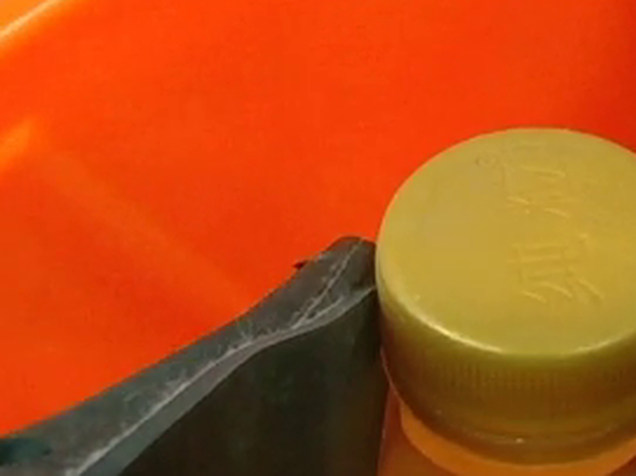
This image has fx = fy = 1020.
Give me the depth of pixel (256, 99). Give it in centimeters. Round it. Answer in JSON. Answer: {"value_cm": 26}
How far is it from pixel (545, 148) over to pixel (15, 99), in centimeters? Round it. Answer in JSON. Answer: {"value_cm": 15}
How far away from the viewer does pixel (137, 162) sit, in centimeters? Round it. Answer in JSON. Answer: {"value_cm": 26}
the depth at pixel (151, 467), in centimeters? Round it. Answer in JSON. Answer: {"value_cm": 8}
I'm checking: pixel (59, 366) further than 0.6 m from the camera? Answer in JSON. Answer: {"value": false}
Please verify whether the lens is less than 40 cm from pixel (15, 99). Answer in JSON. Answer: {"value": true}
